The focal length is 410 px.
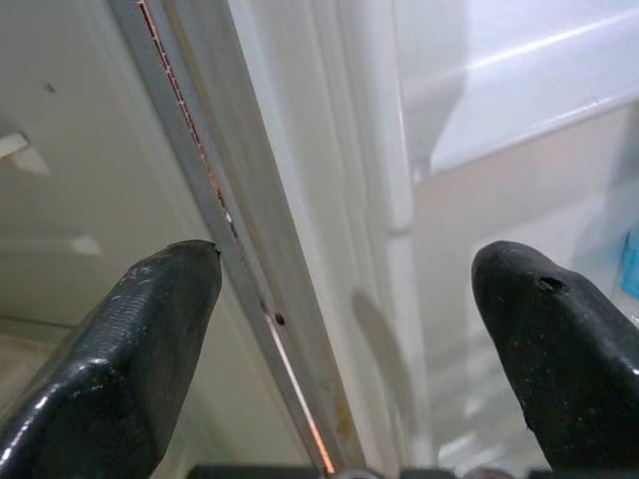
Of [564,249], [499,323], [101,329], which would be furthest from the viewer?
[564,249]

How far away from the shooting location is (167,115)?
0.20 m

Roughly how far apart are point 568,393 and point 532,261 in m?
0.03

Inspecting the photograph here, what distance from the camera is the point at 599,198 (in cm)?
28.7

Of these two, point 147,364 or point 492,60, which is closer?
point 147,364

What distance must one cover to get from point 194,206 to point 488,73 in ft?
0.56

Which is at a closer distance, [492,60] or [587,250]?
[492,60]

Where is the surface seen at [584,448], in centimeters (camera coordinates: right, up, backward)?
(4.1, -3.3, -6.4)

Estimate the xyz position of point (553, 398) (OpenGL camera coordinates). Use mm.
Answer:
(40, -28, -70)

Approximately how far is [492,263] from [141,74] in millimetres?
181

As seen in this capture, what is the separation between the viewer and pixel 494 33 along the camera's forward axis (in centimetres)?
18.9

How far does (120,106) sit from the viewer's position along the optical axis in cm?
20.3

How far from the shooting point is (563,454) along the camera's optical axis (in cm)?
6.8

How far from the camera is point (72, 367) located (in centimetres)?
5.5

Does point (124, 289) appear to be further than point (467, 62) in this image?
No

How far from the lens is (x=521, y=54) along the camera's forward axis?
189 mm

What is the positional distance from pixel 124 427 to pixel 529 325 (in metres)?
0.07

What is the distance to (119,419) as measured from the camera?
59 mm

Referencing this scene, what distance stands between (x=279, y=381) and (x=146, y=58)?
25.2 cm

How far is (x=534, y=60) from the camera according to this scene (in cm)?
18.6

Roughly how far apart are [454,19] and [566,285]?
0.15m

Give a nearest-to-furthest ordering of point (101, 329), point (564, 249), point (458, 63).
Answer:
point (101, 329) < point (458, 63) < point (564, 249)

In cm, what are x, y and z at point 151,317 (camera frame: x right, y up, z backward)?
(-2.7, -1.3, -6.5)
